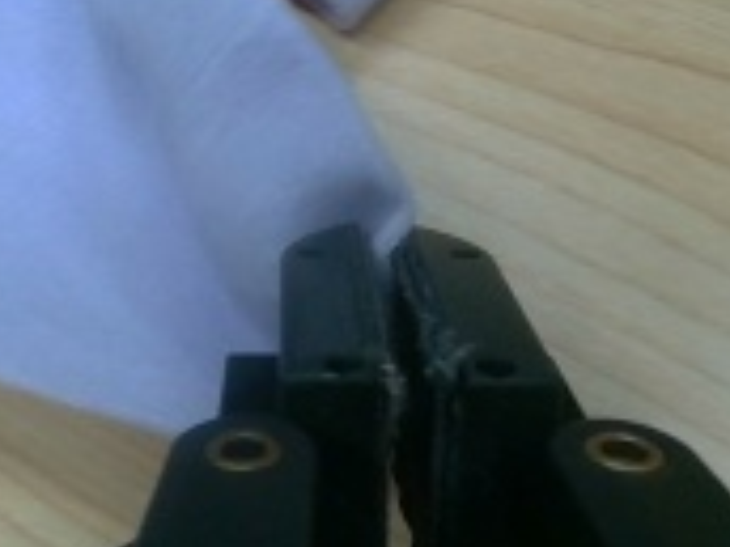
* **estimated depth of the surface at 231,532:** 62 mm
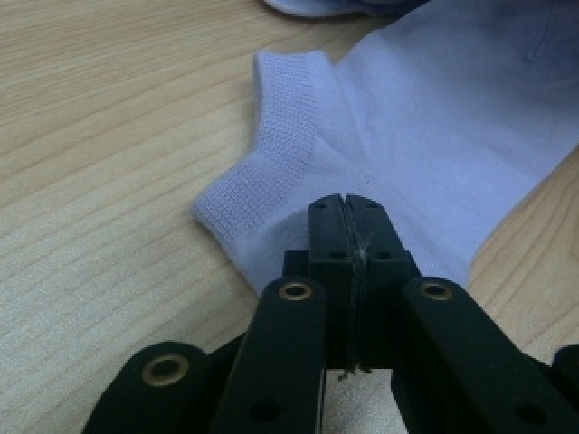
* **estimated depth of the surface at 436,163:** 123 mm
